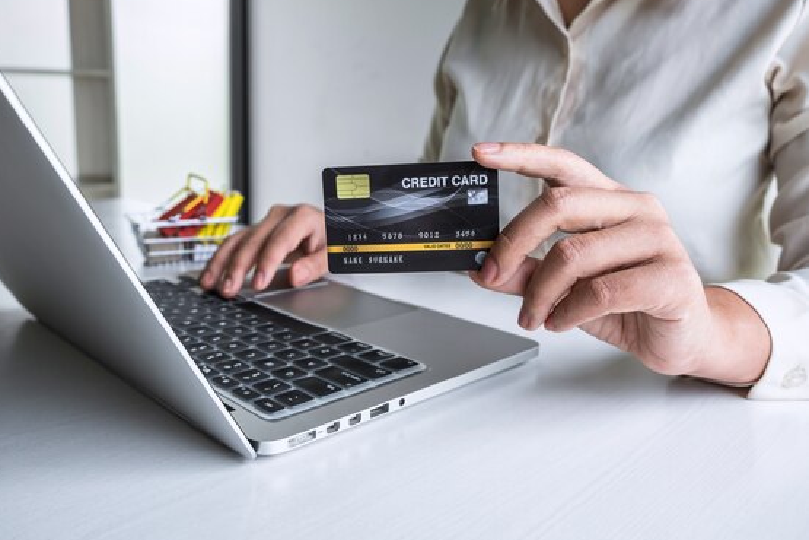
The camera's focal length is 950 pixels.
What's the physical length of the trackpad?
That's around 11.2 centimeters.

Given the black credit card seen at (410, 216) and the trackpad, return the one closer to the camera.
The black credit card is nearer the lens.

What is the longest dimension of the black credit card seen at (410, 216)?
Roughly 8.8 centimeters.

